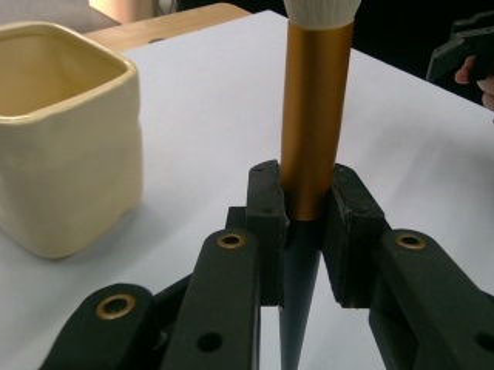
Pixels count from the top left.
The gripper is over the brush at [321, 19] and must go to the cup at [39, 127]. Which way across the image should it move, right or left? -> Left
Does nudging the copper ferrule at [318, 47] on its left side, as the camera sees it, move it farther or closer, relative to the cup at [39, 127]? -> Farther
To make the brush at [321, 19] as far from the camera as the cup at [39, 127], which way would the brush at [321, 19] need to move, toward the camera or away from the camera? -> Away from the camera
